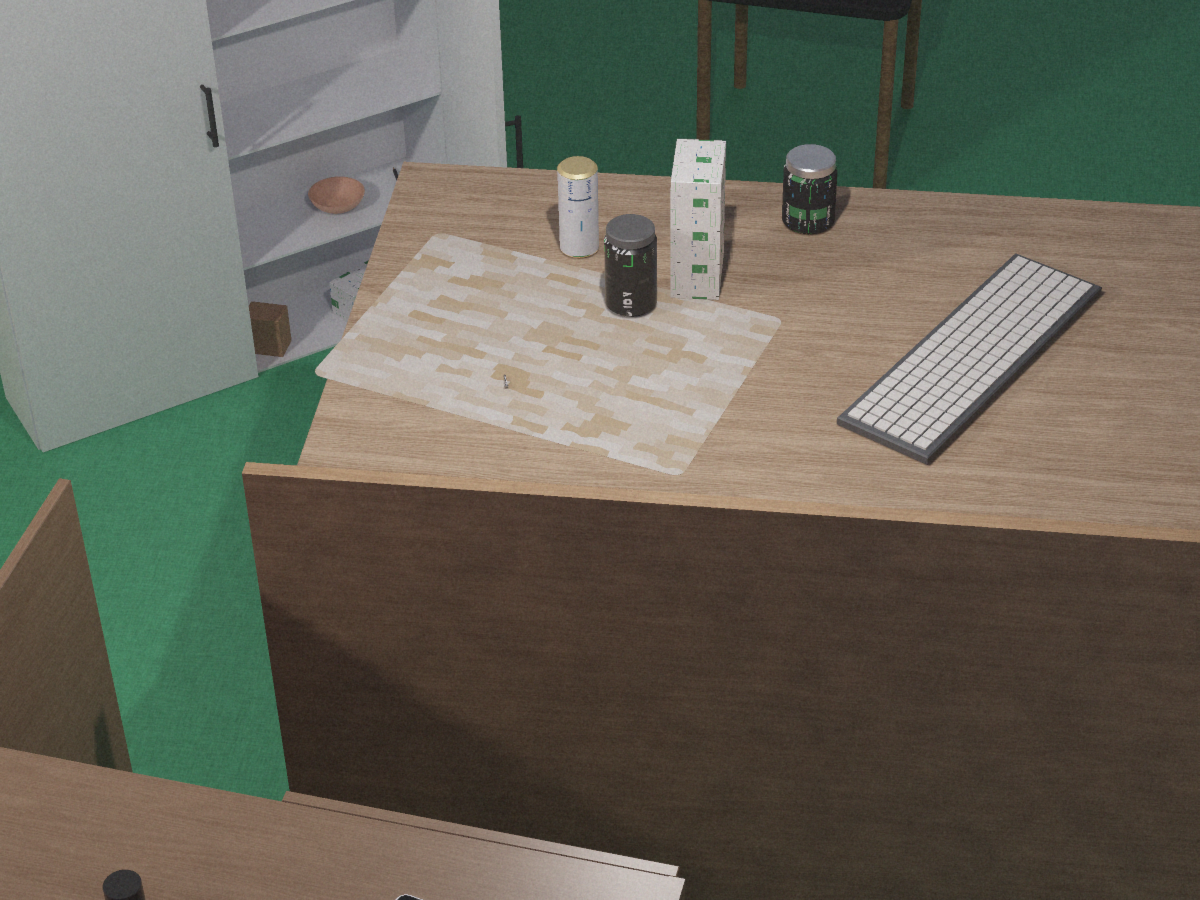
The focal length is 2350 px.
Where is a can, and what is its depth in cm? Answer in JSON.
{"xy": [578, 207], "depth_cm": 310.9}
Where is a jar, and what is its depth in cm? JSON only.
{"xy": [809, 189], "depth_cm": 314.8}
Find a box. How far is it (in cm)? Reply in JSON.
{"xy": [697, 219], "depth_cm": 301.0}
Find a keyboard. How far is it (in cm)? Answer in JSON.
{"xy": [969, 358], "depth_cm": 295.7}
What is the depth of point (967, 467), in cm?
282.1
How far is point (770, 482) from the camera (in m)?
2.81
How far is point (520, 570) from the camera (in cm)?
267.3
